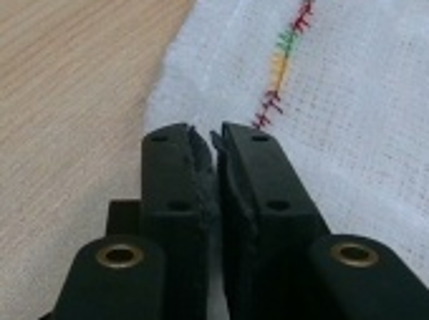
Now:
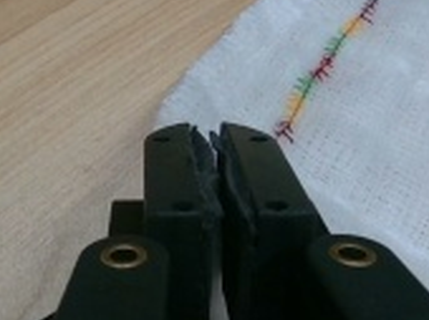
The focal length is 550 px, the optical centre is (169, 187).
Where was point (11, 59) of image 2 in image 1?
out of view
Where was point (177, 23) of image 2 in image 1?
[67, 55]
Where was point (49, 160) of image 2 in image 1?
out of view
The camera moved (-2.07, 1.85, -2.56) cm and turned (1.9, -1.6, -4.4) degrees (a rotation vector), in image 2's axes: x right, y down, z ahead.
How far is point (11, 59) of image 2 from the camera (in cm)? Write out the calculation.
In image 1: out of view, so can't triangulate
Estimated depth ≈ 14.6 cm
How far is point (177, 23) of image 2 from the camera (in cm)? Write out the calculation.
In image 1: (67, 55)
Lens distortion: small
Corrected for the turn = (67, 55) rotated by (-1.9, 1.6, 4.4) degrees = (93, 68)
Shift in x = 93 - 177 = -84 px
Pixels from centre = 93 - 169 = -76 px
Depth = (focal length * move right - pixels from centre * move ahead) / shift = (550 * (-2.07) - (-76) * (-2.56)) / (-84) = (-1138.5 - 194.56) / (-84) = -1333.06 / (-84) = 15.9 cm
